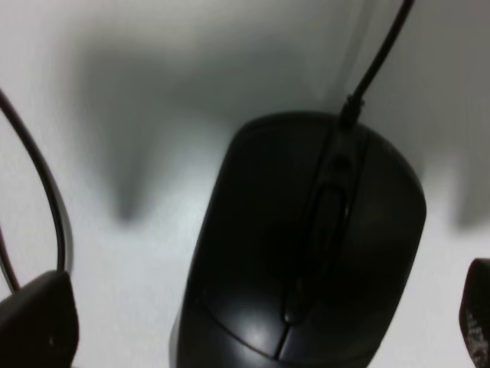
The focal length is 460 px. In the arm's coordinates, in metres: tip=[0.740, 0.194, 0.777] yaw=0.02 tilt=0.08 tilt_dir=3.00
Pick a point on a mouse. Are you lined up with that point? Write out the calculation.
Mouse: pixel (305, 252)
Where the gripper would land: (263, 285)
Gap right in the image ≈ 0.011 m
Gap up in the image ≈ 0.010 m
Image right, in the arm's axes = (cos(yaw), sin(yaw)) = (cos(0.02), sin(0.02)) = (1.000, 0.020)
Image up, in the arm's axes = (-sin(yaw), cos(yaw)) = (-0.020, 1.000)
Move = gap right × image right + gap up × image up = 0.011 × (1.000, 0.020) + 0.010 × (-0.020, 1.000) = (0.011, 0.010) m
New position = tip + move = (0.740, 0.194) + (0.011, 0.010) = (0.751, 0.204) m
Distance to move = √(0.011² + 0.010²) = 0.015 m
Lined up (within 0.02 m)? 0.015 < 0.02, so yes
